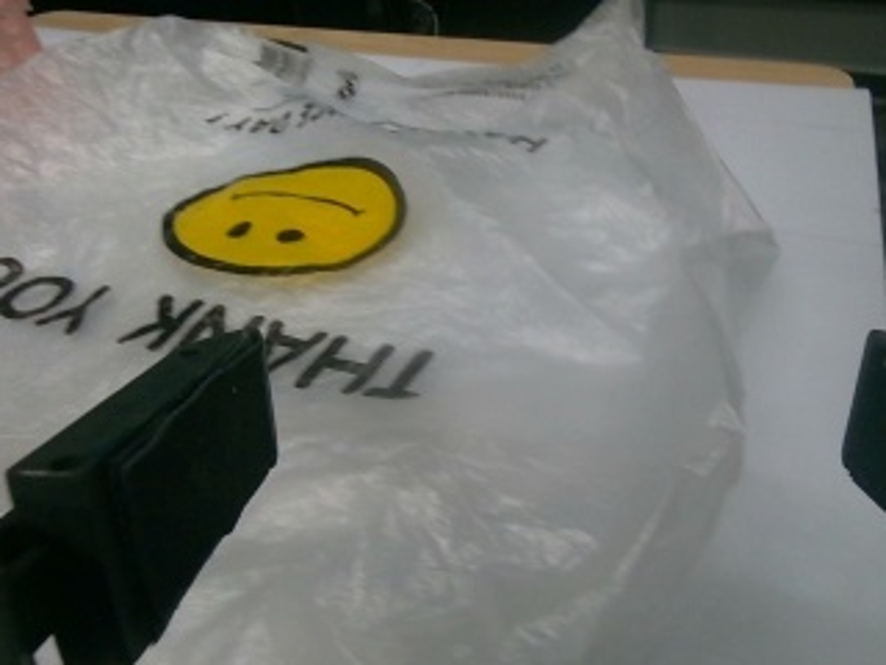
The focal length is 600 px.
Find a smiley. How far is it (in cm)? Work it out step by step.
Location: (300, 220)
Edge pixels: (164, 236), (403, 206)
Apparent size = √((403 − 164)² + (236 − 206)²) = 241 px
Real size ≈ 10.8 cm
Distance = focal length × real size ÷ apparent size = 600 × 10.8 ÷ 241 = 26.9 cm
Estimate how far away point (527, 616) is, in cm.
14.5
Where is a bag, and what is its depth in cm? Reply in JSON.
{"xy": [477, 236], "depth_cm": 25.6}
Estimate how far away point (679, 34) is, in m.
1.536
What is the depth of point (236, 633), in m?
0.146
